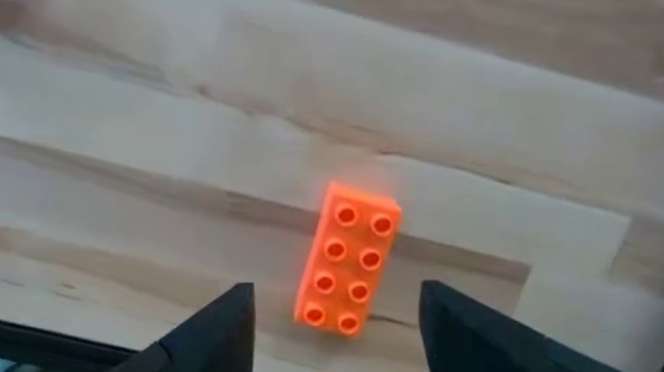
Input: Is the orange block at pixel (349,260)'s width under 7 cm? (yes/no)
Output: yes
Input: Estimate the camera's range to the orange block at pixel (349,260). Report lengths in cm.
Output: 20.7 cm
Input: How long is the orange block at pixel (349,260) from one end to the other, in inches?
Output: 2.6 in
